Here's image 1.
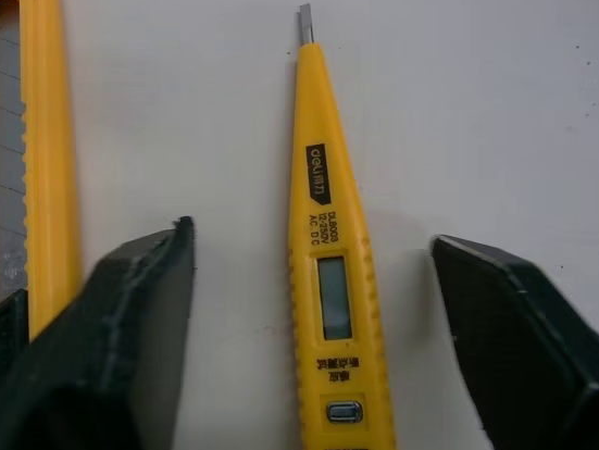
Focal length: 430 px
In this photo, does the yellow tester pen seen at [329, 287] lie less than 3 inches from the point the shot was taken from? No.
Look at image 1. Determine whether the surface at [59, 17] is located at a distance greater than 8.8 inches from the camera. No.
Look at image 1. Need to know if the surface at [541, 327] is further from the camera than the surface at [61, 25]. No.
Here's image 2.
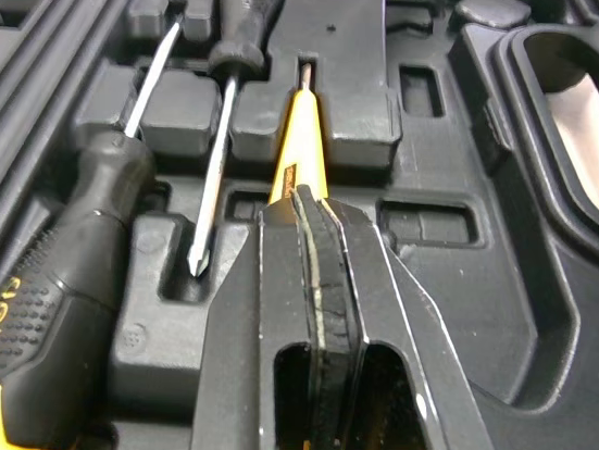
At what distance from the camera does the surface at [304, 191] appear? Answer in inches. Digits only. 3.6
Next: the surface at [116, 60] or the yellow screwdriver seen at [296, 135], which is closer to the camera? yellow screwdriver seen at [296, 135]
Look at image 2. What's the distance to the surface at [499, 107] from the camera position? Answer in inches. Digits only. 5.2
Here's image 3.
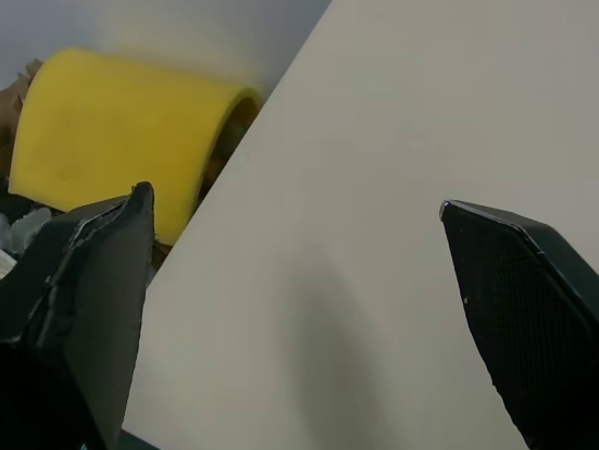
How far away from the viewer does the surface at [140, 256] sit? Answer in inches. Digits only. 3.3
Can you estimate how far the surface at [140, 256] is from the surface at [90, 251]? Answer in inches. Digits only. 0.8
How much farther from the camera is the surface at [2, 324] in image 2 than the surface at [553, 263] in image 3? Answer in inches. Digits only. 0.9
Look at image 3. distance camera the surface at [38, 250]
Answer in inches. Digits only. 2.4
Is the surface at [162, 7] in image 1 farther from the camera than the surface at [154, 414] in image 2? Yes.
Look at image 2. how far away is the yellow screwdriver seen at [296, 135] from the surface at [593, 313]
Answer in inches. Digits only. 3.5
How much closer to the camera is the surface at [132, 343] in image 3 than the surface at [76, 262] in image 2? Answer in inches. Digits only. 0.9
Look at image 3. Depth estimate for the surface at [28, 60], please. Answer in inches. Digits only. 32.5
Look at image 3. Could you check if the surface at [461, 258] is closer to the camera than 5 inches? Yes.
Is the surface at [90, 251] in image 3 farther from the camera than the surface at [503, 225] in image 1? No.
